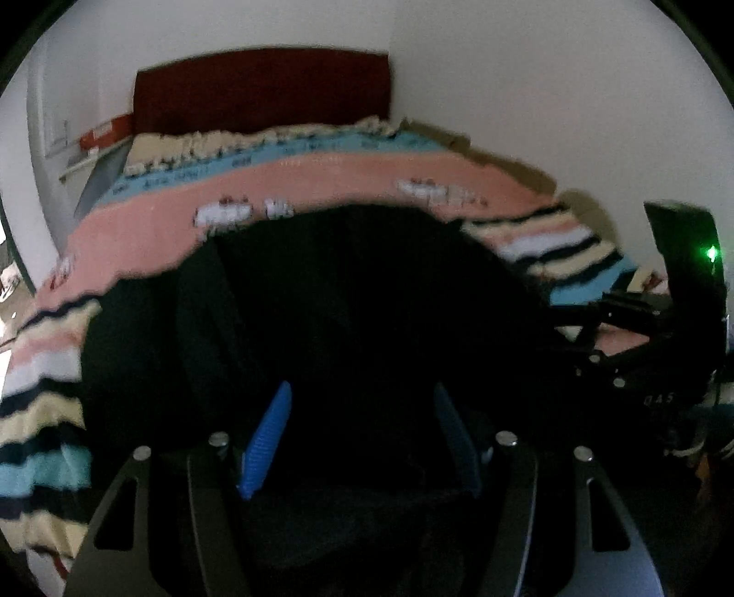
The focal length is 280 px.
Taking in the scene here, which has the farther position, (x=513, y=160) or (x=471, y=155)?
(x=471, y=155)

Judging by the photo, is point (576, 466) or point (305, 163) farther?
point (305, 163)

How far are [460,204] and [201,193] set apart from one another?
699mm

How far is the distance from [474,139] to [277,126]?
3.241 feet

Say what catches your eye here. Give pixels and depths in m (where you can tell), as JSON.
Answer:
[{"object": "dark red headboard", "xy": [262, 87], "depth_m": 1.050}, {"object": "red box", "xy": [106, 133]}, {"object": "large black garment", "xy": [344, 299]}]

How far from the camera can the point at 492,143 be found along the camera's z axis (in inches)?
36.97

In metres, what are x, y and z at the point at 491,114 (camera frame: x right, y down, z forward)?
(0.531, -0.803, 0.871)

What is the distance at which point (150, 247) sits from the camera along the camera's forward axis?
1.345ft

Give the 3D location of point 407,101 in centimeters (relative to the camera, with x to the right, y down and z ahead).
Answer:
(25.5, -120.0, 129.8)

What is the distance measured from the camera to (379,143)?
3.728 ft

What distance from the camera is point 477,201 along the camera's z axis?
0.718 m

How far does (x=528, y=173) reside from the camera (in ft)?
2.700

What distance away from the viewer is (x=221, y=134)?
3.480ft

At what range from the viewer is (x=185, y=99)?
35.24 inches

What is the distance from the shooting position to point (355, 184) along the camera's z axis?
0.709m

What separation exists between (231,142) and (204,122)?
24.2 centimetres

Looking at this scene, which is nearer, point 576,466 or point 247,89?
point 576,466

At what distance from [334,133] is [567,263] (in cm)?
114.3
